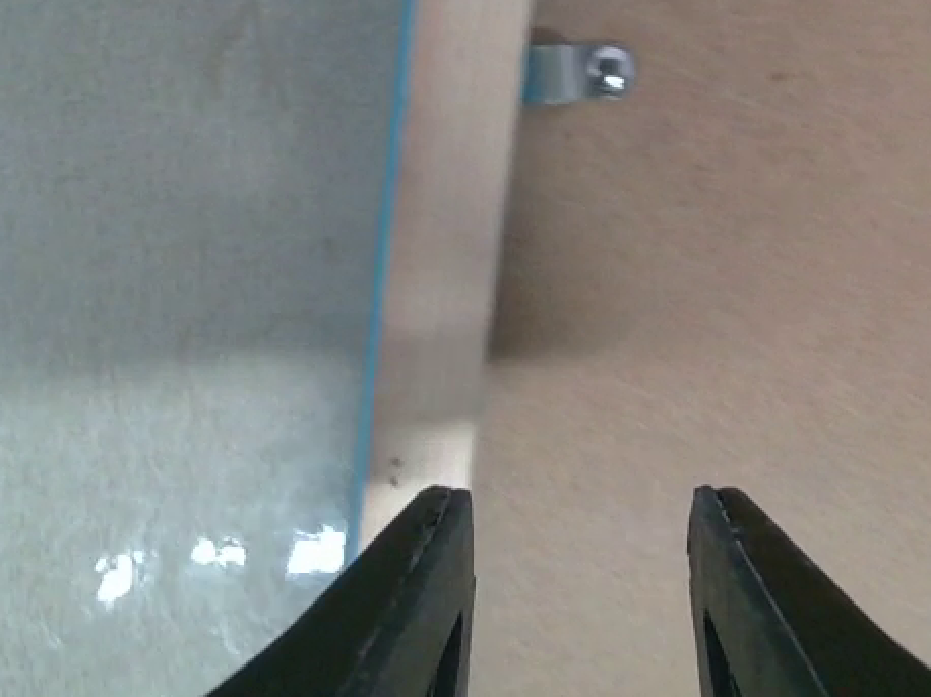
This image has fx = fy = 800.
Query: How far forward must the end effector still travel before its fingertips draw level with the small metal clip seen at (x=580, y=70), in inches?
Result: 1.6 inches
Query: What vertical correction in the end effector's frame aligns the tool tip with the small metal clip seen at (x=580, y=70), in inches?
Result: 1.8 inches up
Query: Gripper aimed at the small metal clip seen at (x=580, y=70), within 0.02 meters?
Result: nope
